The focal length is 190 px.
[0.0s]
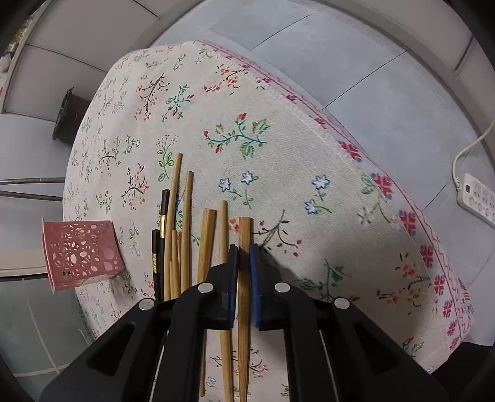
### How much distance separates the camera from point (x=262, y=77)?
124 millimeters

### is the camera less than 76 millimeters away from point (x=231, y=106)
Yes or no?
no

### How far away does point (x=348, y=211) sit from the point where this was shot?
96 millimeters

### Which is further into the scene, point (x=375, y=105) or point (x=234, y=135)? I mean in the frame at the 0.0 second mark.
point (x=375, y=105)

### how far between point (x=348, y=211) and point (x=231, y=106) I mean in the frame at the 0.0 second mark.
109 millimeters

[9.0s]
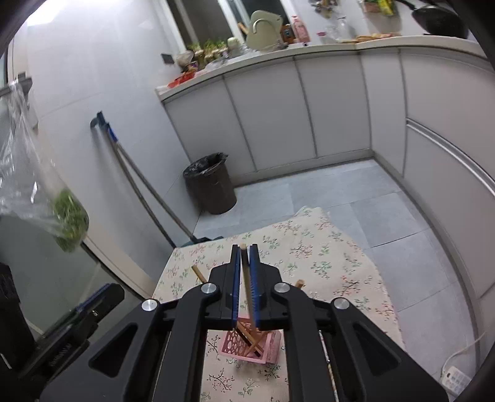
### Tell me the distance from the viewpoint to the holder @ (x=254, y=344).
260 millimeters

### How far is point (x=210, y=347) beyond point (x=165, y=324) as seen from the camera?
258 millimeters

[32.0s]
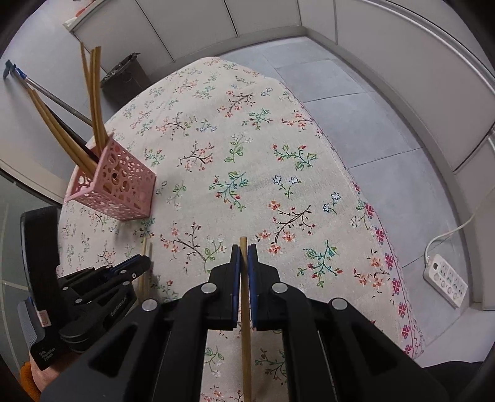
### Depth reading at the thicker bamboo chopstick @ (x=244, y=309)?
111 millimeters

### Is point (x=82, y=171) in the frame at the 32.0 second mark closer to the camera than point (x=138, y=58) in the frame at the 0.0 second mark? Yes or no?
yes

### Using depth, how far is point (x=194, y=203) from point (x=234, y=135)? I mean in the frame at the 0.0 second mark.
60 millimeters

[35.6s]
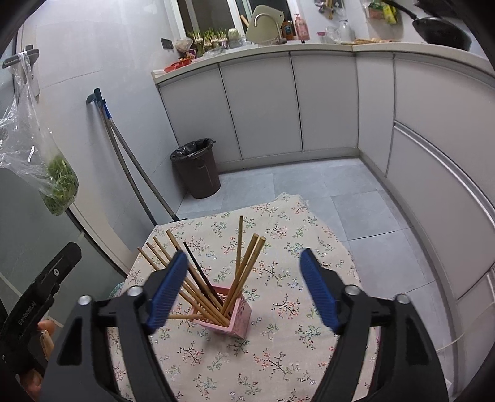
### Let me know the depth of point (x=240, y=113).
1060 millimeters

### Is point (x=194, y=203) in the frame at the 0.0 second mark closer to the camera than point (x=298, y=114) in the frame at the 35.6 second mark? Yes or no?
yes

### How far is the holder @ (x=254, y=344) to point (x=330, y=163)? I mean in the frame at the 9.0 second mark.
1180 millimeters

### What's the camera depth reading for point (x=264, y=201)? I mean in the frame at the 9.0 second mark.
1129 millimeters

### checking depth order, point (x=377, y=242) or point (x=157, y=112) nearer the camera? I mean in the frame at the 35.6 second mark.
point (x=377, y=242)

